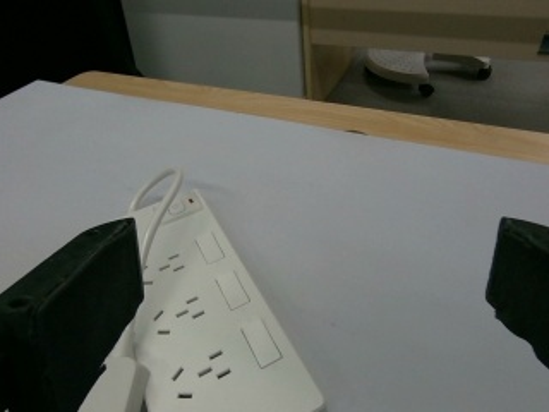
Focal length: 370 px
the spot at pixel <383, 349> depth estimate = 236 millimetres
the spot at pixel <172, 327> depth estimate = 235 millimetres
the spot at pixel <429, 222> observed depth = 314 millimetres
